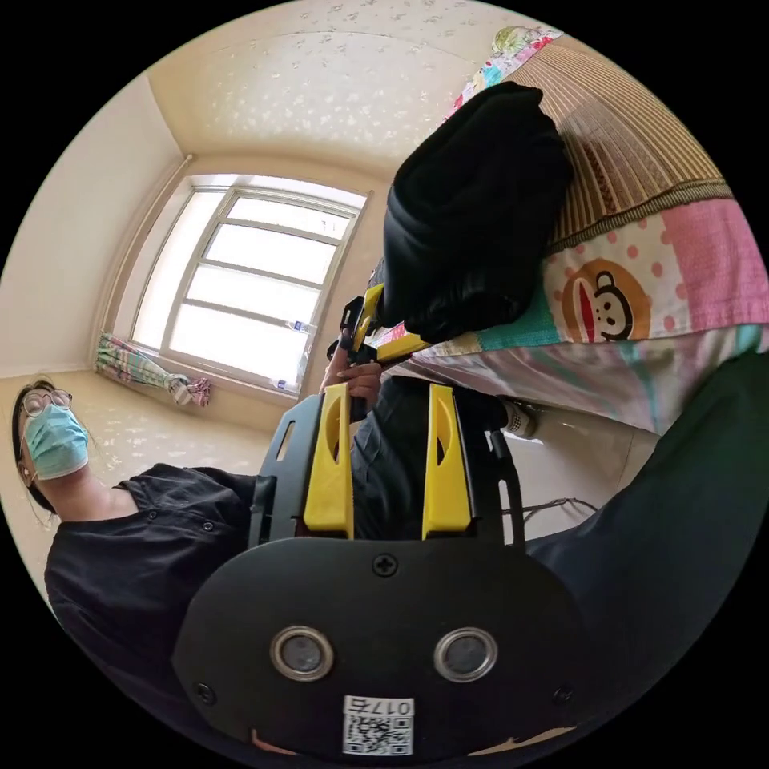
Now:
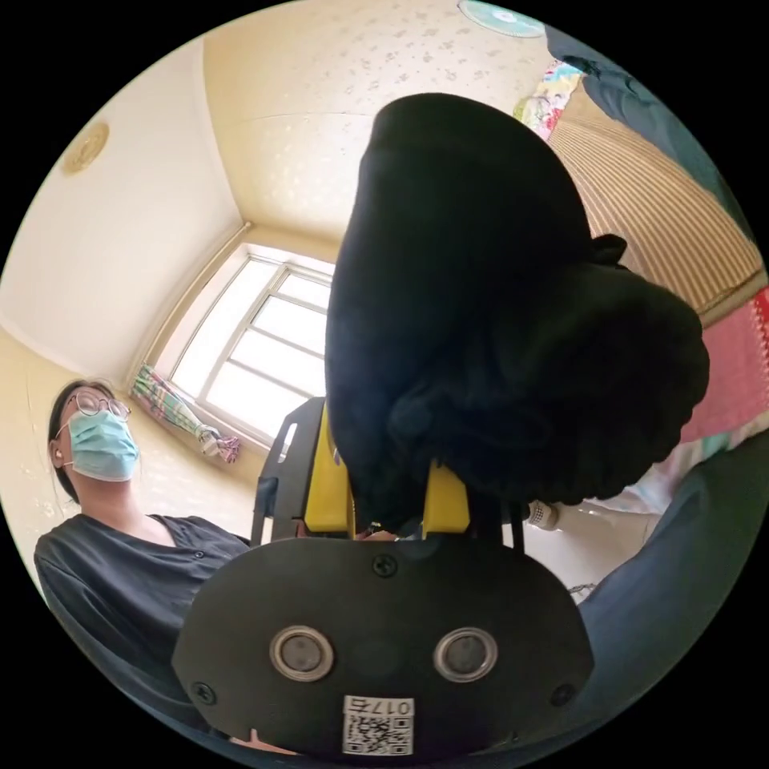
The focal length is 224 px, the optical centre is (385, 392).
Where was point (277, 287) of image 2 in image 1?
[226, 213]
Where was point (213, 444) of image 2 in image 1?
[184, 391]
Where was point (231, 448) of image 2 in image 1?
[203, 391]
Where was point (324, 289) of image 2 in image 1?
[276, 206]
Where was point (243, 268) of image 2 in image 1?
[188, 202]
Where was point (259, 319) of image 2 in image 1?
[211, 250]
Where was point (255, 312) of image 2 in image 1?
[206, 243]
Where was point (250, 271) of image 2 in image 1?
[195, 204]
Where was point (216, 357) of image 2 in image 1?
[172, 301]
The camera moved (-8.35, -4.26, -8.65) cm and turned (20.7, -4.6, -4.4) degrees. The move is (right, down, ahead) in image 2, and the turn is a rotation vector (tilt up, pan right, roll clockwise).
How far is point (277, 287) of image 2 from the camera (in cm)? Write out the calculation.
Same point in image 1: (226, 213)
Lens distortion: too large to triangulate
Depth ~ 211.3 cm
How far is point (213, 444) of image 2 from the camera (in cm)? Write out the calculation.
Same point in image 1: (184, 391)
Lens distortion: too large to triangulate
Depth ~ 143.5 cm
